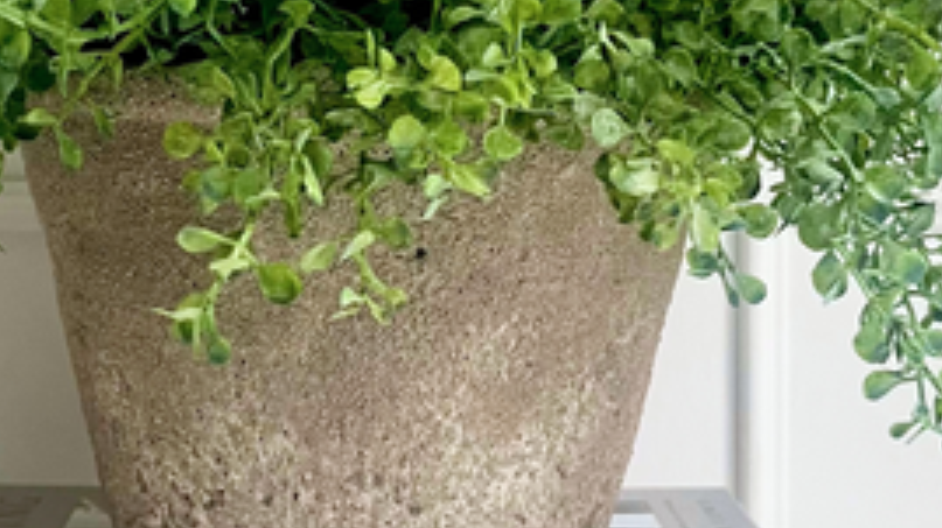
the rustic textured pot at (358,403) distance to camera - 68.8 centimeters
